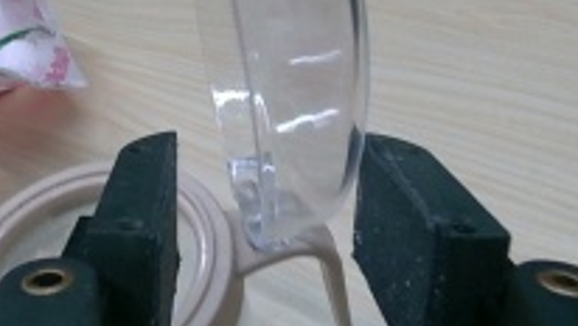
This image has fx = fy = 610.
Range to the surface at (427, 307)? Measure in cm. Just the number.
7.9
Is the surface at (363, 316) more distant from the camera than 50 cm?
No
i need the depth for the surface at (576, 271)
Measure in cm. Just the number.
7.5
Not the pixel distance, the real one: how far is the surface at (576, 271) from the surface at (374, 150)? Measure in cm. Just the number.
3.4
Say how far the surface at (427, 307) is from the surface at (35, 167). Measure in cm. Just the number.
29.0
